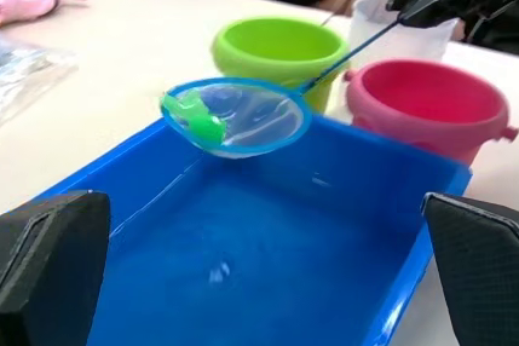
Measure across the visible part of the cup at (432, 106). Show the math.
Real size ~ 12.1 cm
Edge pixels: (347, 77), (515, 134)
Size in the image = sqrt((515 - 347)**2 + (134 - 77)**2) = 177 px
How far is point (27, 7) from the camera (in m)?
0.62
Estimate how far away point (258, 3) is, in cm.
76.1
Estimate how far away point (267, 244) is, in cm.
31.5
